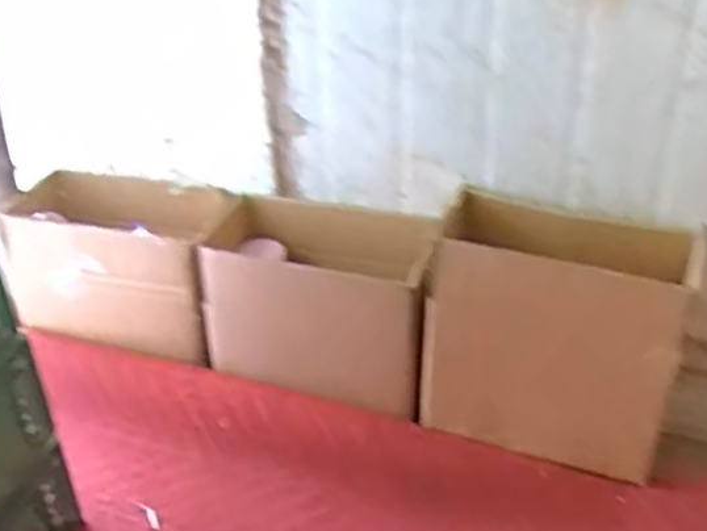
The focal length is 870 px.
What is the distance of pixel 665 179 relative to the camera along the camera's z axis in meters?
0.94

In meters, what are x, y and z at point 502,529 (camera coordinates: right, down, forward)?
(0.164, 0.290, 0.959)

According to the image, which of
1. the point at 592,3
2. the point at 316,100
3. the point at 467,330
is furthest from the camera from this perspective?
the point at 316,100

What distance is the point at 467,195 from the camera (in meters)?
0.96

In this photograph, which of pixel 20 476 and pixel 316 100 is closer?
pixel 20 476

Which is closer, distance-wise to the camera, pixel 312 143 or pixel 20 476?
pixel 20 476

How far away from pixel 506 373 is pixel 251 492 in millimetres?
327

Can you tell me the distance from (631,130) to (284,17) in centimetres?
41.9

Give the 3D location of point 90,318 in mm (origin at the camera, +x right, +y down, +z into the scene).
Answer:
(-355, 72, 1158)

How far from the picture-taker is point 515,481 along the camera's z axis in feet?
3.25

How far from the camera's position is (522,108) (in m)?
0.97

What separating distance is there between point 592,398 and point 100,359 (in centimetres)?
66.2

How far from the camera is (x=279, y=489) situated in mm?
1009

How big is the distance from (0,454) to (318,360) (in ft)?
1.22

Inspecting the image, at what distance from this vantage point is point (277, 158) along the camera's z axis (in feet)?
3.59

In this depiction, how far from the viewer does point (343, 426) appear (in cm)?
104.6

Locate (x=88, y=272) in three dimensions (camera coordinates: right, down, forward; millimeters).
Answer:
(-339, 9, 1102)

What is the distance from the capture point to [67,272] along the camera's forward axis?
3.621 feet

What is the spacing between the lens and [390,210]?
3.564 feet

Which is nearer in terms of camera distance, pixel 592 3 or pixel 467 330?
pixel 592 3

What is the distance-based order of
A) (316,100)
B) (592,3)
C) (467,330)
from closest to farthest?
(592,3), (467,330), (316,100)

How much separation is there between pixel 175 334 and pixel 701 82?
71.3 centimetres

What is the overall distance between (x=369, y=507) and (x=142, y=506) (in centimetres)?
26.8
